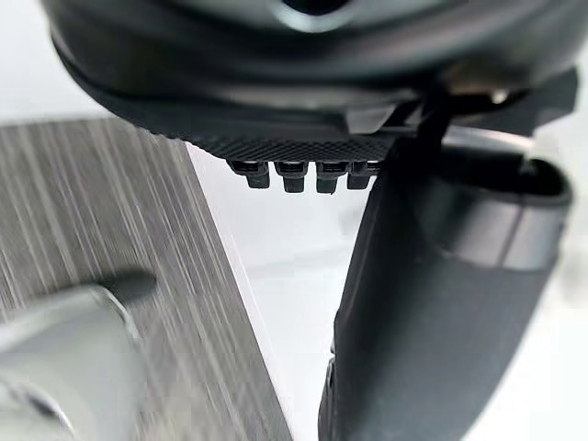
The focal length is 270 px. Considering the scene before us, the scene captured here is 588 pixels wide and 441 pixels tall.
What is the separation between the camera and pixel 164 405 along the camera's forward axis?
577mm

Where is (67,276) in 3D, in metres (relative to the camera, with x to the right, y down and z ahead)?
(-0.450, 0.081, 0.515)

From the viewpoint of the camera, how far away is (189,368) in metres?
0.609

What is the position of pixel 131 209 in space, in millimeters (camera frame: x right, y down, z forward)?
(-372, -49, 585)

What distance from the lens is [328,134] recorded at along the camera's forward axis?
0.204ft

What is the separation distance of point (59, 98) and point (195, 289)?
0.452m

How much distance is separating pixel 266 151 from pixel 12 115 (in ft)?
2.344

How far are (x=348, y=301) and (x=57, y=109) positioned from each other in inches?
29.00

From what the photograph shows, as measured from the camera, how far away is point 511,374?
18.4cm

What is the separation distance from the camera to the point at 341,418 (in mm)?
71

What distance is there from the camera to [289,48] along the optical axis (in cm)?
4.3

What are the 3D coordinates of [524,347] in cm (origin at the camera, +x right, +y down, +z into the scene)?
(13.5, 7.2, 17.2)

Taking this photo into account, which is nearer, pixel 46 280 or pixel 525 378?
pixel 525 378

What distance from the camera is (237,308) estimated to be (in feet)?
2.227

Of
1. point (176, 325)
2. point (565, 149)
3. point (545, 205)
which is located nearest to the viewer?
point (545, 205)

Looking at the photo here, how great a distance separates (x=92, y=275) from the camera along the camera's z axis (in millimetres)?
535

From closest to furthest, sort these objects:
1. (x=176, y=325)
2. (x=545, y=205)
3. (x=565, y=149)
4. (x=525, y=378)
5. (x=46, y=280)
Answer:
(x=545, y=205) < (x=565, y=149) < (x=525, y=378) < (x=46, y=280) < (x=176, y=325)

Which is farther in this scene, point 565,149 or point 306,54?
point 565,149

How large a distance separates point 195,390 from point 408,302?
2.316 ft

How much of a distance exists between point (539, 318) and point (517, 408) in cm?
7.7

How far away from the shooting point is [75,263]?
524mm

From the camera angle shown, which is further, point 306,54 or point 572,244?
point 572,244

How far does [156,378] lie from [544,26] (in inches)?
28.36
